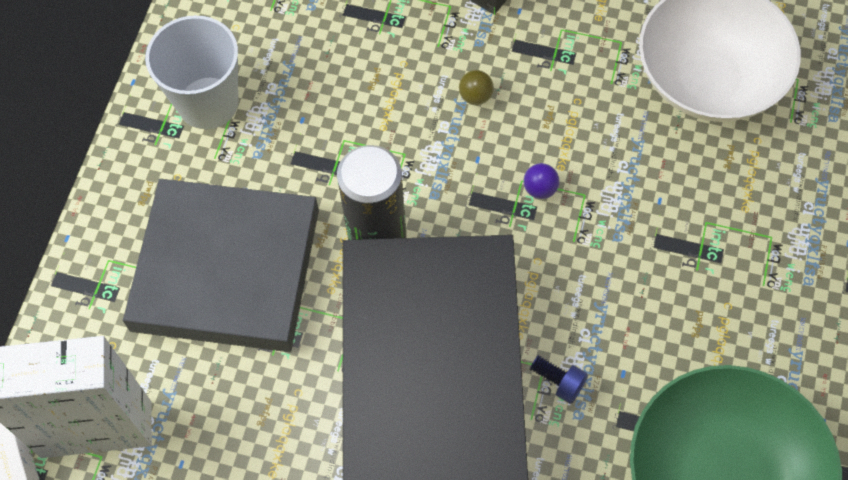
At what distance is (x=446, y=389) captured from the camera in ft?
3.338

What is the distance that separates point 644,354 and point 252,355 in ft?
1.123

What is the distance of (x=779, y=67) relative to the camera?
1180 mm

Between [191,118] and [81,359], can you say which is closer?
[81,359]

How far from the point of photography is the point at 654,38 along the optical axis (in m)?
1.194

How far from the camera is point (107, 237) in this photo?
1148mm

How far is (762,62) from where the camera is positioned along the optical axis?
1.197 m

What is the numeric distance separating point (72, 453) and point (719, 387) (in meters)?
0.549

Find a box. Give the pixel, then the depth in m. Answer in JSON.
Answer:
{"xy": [72, 398], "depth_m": 0.932}

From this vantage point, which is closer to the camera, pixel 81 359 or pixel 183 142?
pixel 81 359

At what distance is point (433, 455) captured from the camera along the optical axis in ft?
3.264

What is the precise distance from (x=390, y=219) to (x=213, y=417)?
229mm

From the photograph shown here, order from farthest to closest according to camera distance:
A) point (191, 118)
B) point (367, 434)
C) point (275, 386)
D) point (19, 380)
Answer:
point (191, 118) → point (275, 386) → point (367, 434) → point (19, 380)

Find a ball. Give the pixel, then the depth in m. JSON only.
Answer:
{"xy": [476, 87], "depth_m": 1.170}

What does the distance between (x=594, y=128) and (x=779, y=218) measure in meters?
0.189

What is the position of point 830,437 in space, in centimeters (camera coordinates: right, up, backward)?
(33.1, -16.1, -101.9)

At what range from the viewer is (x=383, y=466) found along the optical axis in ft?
3.254

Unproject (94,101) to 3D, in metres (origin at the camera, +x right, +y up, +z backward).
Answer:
(-0.503, 0.212, -1.913)

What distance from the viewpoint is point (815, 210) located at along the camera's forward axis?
3.758 feet
